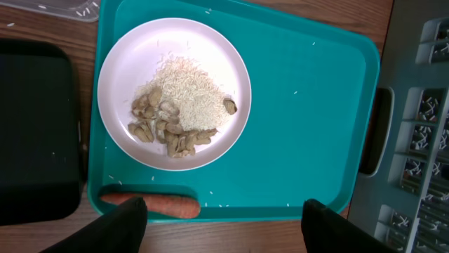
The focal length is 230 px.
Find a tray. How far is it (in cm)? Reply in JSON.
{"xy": [289, 164], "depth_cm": 36.4}
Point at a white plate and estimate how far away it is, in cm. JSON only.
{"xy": [177, 37], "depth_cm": 27.9}
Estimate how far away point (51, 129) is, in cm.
26.3
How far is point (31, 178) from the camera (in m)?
0.265
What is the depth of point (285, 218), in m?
0.364
